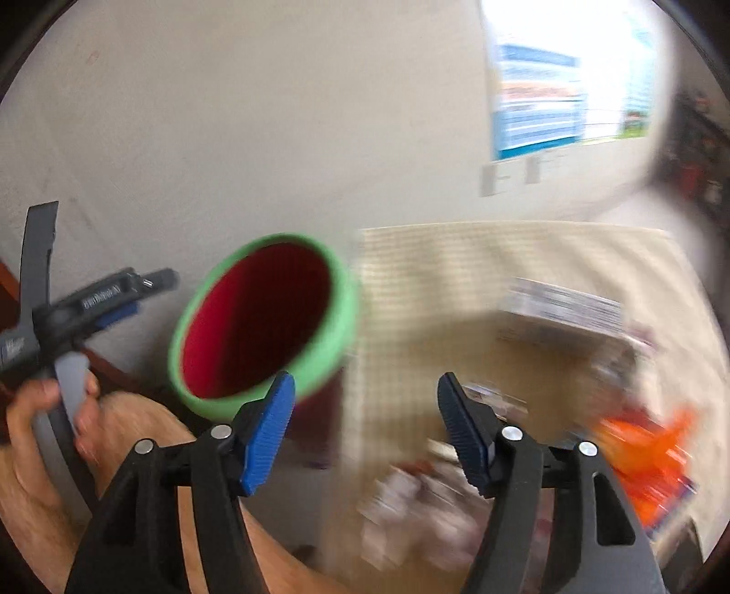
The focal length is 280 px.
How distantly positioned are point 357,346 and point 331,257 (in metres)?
0.101

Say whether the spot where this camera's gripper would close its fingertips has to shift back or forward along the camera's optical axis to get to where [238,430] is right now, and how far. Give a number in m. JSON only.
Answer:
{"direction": "back", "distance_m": 0.053}

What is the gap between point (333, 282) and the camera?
0.905 feet

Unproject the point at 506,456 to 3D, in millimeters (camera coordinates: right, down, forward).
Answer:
(41, 43, 66)

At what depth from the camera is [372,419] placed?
0.220 m

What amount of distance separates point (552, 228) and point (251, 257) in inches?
16.21

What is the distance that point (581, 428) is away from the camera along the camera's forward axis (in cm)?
16.8

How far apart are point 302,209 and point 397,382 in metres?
0.356

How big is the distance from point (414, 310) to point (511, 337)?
3.89 inches

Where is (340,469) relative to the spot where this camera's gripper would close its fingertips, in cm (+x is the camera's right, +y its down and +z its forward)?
(-2.2, 9.3, 6.9)

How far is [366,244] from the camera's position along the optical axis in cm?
34.3

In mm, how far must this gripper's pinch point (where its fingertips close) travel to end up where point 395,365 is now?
119

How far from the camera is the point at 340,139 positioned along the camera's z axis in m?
0.393

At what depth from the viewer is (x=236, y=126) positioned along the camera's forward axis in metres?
0.312

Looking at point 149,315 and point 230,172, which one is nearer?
point 230,172

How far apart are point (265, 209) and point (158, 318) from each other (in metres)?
0.338

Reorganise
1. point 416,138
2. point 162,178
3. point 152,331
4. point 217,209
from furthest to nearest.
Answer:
point 152,331 → point 416,138 → point 217,209 → point 162,178

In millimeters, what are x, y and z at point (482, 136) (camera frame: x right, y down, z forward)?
(244, -360, 472)

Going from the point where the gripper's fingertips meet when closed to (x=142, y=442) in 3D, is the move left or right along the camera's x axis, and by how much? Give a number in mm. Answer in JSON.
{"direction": "left", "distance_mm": 72}

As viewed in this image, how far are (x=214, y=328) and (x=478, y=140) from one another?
60.6 cm

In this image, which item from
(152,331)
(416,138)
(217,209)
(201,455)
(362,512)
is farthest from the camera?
(152,331)

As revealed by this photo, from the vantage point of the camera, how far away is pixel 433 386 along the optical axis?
227mm

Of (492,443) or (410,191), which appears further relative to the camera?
(410,191)

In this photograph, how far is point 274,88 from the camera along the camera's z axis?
0.293 m

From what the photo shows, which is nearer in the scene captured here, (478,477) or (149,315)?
(478,477)

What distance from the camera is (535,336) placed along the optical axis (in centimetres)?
20.7

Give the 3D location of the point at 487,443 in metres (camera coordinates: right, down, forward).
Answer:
(0.035, 0.039, 0.070)
